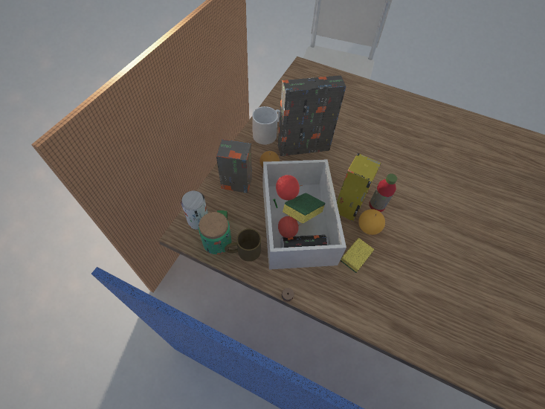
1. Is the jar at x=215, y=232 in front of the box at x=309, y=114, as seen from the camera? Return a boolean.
true
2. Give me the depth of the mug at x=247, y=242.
The depth is 1.017 m.
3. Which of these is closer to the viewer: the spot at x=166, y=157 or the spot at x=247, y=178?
The spot at x=247, y=178, it seems.
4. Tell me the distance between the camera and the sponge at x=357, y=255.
About 0.982 m.
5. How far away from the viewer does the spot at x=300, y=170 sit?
1.072 m from the camera.
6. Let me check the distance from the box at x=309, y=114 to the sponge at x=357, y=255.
Roughly 0.456 m.
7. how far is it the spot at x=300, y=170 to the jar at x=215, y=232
Close to 0.342 m.
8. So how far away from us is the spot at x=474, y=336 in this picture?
The spot at x=474, y=336 sits about 0.898 m away.
